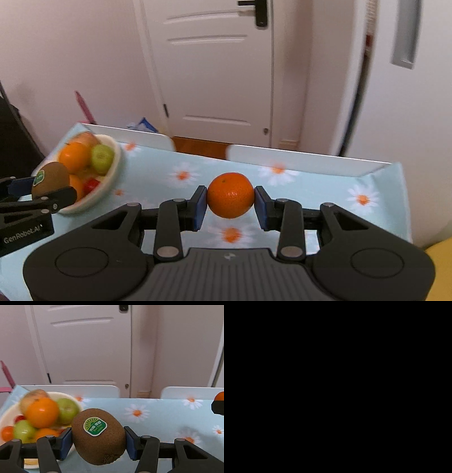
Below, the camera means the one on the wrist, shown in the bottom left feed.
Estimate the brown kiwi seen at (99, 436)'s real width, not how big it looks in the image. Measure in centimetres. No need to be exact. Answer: Something like 5 centimetres.
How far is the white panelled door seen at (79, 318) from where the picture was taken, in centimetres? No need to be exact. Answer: About 108 centimetres.
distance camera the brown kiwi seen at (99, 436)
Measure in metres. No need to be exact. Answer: The brown kiwi seen at (99, 436) sits about 0.12 metres away.
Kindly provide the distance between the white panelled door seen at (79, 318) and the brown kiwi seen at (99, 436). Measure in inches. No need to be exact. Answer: I'd say 45 inches.
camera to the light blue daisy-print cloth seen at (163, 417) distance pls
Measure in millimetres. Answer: The camera is 322 millimetres from the light blue daisy-print cloth seen at (163, 417).
